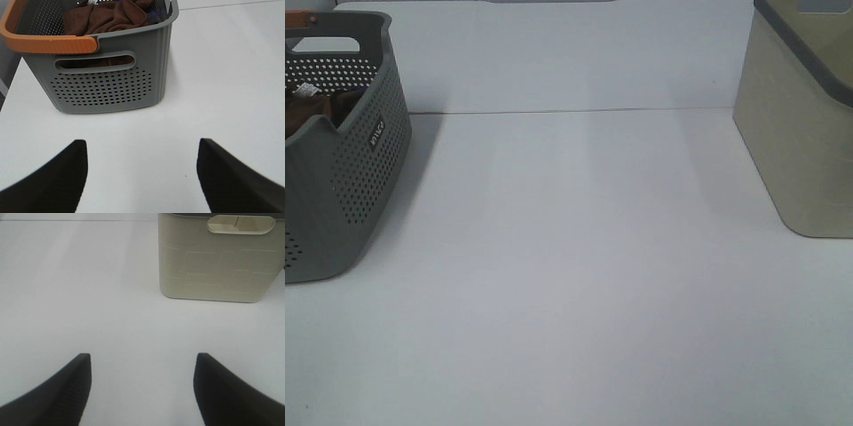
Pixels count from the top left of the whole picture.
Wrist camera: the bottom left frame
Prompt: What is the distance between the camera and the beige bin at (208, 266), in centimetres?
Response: The distance between the lens and the beige bin at (208, 266) is 39.0 cm.

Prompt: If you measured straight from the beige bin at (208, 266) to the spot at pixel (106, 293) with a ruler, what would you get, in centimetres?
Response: The 3D distance between the beige bin at (208, 266) and the spot at pixel (106, 293) comes to 22.1 cm.

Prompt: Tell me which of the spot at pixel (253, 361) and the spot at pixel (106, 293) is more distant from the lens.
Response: Checking the spot at pixel (253, 361) against the spot at pixel (106, 293), the farther from the camera turns out to be the spot at pixel (106, 293).

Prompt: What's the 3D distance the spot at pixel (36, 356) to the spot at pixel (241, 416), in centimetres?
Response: The spot at pixel (36, 356) and the spot at pixel (241, 416) are 38.7 cm apart.

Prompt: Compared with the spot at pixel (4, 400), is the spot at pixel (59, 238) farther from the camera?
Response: Yes.

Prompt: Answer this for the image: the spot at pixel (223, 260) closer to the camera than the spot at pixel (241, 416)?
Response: No.

